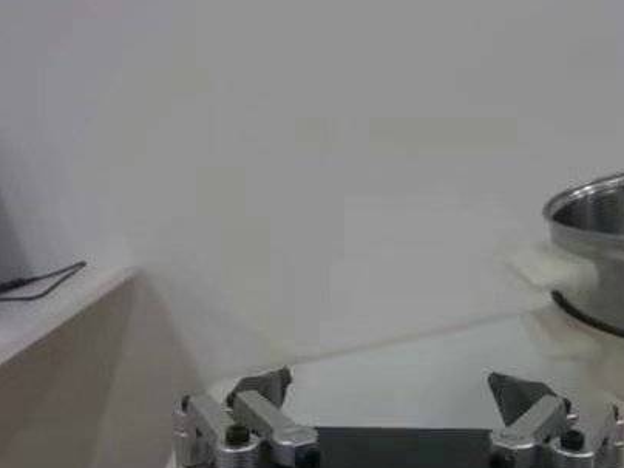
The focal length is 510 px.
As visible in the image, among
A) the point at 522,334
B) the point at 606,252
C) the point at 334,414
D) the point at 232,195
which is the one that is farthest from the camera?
the point at 232,195

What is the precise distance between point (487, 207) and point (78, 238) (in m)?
0.581

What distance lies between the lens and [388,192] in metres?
0.702

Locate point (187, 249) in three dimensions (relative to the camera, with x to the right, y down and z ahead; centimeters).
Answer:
(-17.4, 2.3, 74.9)

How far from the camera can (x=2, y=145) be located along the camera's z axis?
0.746 meters

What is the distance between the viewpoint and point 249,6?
0.672 meters

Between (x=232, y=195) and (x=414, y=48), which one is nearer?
(x=414, y=48)

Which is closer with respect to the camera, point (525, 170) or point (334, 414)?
point (334, 414)

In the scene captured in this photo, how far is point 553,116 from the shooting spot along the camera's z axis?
65.8 cm

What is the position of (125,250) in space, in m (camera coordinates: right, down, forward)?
(-0.262, 0.025, 0.759)

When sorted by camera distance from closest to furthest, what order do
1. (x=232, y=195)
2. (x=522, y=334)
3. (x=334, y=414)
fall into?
(x=334, y=414) < (x=522, y=334) < (x=232, y=195)

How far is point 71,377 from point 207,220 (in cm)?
33.6

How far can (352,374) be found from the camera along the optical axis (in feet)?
2.249

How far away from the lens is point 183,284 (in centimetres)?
76.2

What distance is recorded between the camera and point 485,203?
27.22 inches

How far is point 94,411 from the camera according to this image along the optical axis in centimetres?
82.6

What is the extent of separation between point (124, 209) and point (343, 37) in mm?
382

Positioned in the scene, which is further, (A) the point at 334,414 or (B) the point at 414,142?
(B) the point at 414,142

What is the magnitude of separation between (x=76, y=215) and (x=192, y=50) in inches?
11.13

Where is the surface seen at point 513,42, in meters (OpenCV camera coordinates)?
(0.264, -0.250, 0.646)

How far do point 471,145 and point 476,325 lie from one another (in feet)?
0.853

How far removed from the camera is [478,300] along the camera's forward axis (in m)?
0.723

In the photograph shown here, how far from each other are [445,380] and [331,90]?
403 mm
